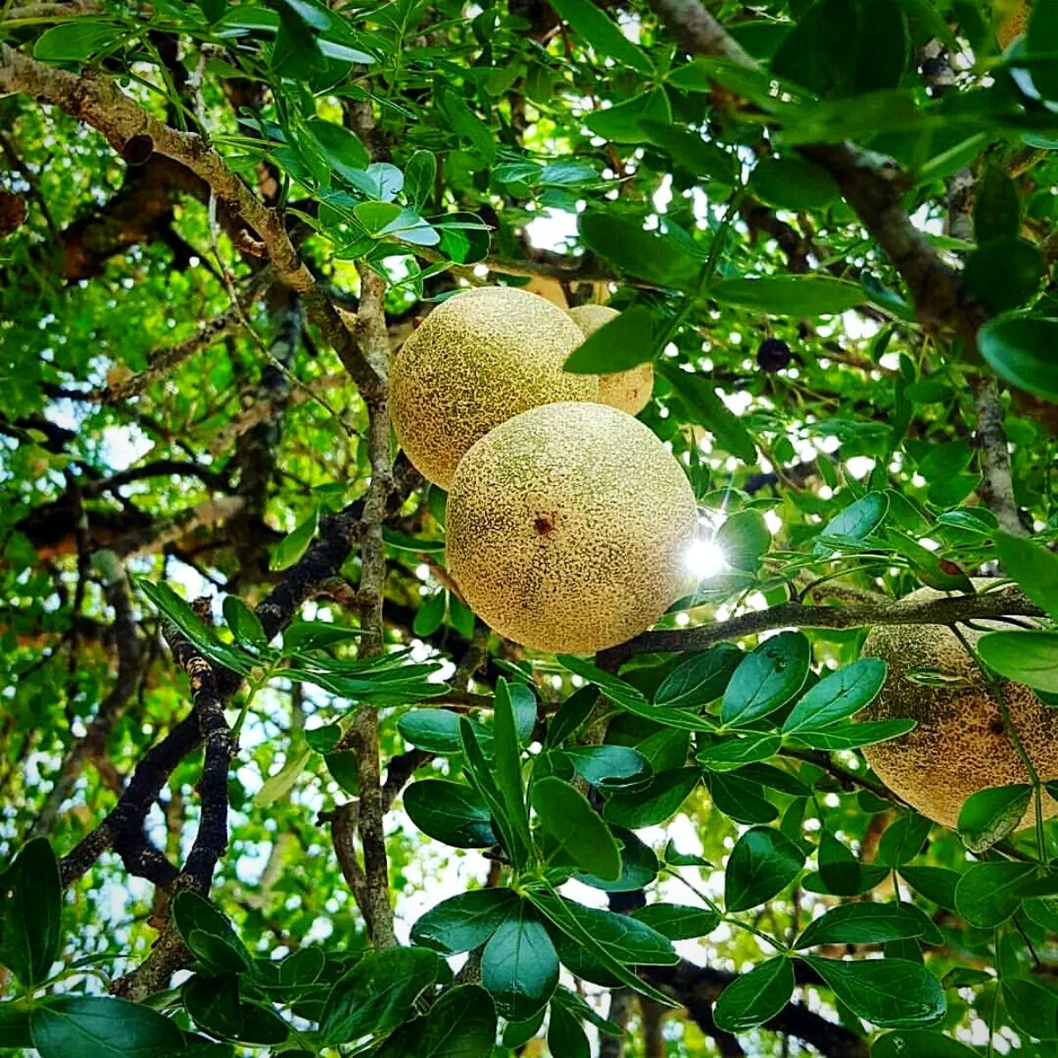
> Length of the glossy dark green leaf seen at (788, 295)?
~1.5 inches.
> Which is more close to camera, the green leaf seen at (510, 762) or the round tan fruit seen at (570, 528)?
The green leaf.
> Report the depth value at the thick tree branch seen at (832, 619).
~23.0 inches.
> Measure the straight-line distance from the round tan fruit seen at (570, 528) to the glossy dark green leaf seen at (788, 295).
~7.0 inches.
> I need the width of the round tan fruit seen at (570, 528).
~3.4 inches.
